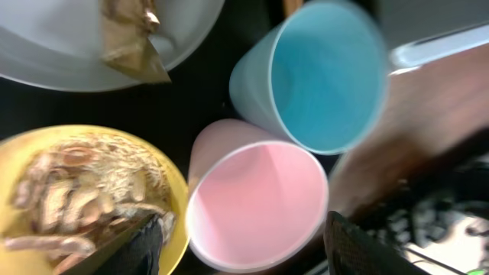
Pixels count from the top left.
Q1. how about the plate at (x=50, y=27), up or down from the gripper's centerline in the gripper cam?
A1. up

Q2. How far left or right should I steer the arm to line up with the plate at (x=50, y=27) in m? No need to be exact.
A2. 0.12 m left

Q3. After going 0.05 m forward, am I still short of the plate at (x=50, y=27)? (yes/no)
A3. yes

